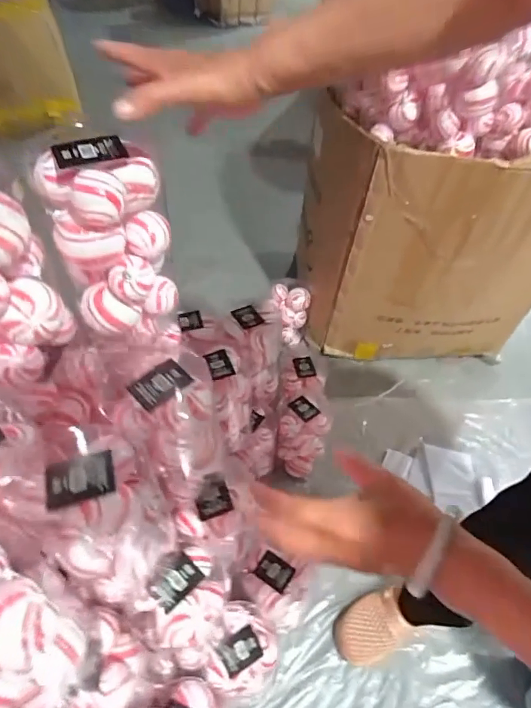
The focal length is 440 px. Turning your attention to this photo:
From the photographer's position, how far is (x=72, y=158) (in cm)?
40.6

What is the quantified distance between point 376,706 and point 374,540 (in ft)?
2.426

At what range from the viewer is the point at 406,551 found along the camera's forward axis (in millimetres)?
310

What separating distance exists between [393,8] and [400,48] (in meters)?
0.026

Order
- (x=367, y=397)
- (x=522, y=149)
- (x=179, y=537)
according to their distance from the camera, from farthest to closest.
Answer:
(x=367, y=397)
(x=522, y=149)
(x=179, y=537)

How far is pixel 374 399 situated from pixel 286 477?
36.3cm

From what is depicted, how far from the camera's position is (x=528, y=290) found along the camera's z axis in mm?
1224

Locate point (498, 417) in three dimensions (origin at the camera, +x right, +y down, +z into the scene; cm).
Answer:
(66.5, 18.0, 126.7)

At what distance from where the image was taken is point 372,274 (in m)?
1.127

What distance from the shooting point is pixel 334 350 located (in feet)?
4.531

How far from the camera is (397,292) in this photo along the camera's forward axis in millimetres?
1152

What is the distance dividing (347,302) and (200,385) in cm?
79.8

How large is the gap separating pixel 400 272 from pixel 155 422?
31.58 inches

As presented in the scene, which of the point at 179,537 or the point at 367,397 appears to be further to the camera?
the point at 367,397

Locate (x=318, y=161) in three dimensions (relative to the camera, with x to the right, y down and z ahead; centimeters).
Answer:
(12.5, -45.4, 104.9)

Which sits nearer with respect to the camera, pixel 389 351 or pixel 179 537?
pixel 179 537

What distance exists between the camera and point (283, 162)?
7.047 ft

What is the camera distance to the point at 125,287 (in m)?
0.477

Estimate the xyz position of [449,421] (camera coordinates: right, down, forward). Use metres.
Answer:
(0.530, 0.195, 1.275)

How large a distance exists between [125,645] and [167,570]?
10.3 centimetres

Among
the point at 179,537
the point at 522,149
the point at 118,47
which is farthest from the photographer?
the point at 522,149

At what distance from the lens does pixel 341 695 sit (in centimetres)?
83.8
